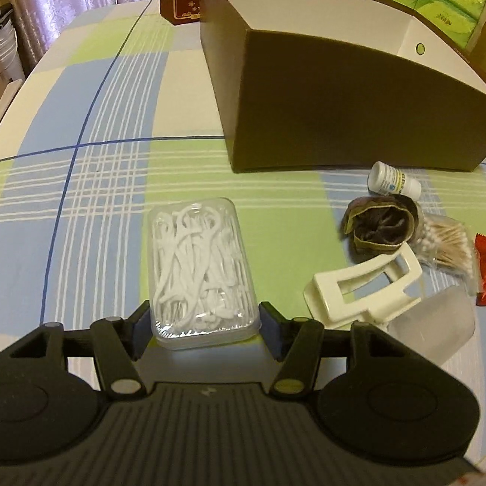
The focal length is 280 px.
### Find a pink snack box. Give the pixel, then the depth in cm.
I can't tell, because I don't see any pink snack box.

### What's the minimum gripper opening that fits around the floss-pick box (cm)?
Roughly 5.3 centimetres

### Find a brown box. Give the pixel, then the depth in cm.
column 341, row 108, 16.0 centimetres

